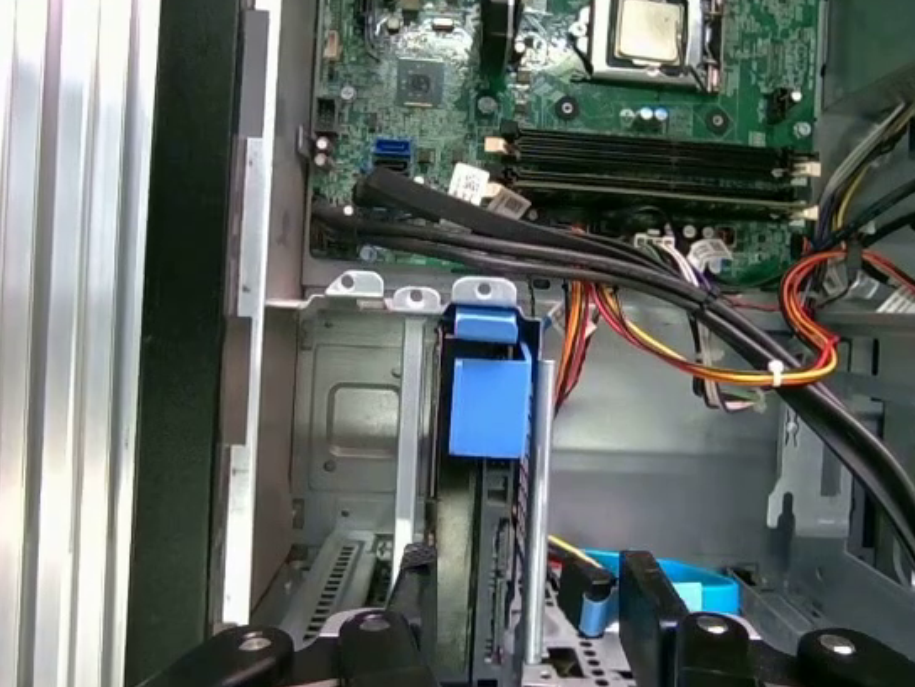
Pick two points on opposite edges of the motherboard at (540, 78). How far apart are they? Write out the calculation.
True size ≈ 24.5 cm
Opposite edges: (317, 69), (816, 91)
Size in pixels = sqrt((816 - 317)^2 + (91 - 69)^2) = 499 px
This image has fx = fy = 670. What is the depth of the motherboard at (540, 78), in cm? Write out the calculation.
Depth = focal length * true size / size in pixels = 670 * 24.5 / 499 = 32.9 cm
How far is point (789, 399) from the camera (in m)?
0.251
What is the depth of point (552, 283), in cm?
27.2
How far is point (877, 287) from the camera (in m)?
0.293
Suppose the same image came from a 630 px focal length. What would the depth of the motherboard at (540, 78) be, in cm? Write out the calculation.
Depth = focal length * true size / size in pixels = 630 * 24.5 / 499 = 30.9 cm
